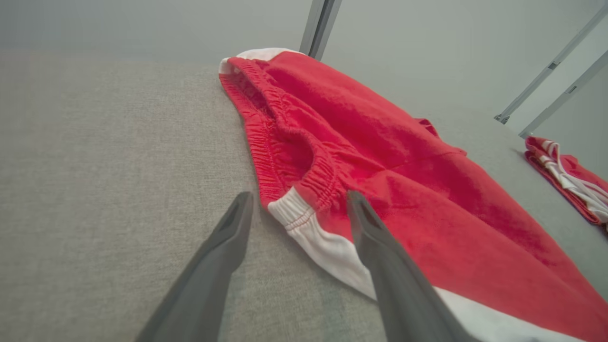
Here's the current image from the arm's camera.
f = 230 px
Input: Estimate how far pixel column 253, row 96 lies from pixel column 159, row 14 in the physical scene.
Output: 0.396 m
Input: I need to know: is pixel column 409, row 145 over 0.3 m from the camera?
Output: No
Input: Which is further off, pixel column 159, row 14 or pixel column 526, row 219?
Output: Pixel column 159, row 14
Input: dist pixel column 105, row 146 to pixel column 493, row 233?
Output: 0.251 m
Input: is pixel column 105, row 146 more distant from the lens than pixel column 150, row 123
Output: No
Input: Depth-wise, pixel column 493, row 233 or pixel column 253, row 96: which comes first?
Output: Pixel column 493, row 233
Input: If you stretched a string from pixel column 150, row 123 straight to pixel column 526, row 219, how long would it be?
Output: 0.282 m
